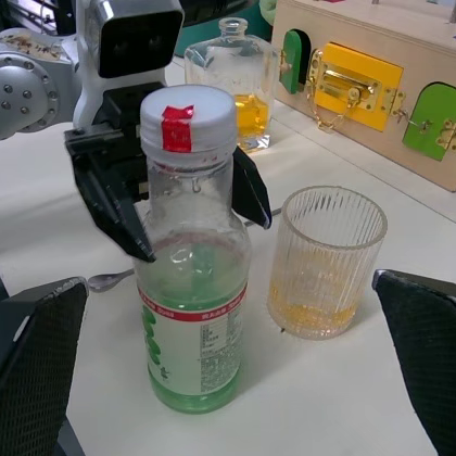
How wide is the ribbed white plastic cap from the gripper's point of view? 37 millimeters
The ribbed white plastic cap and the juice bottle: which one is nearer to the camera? The ribbed white plastic cap
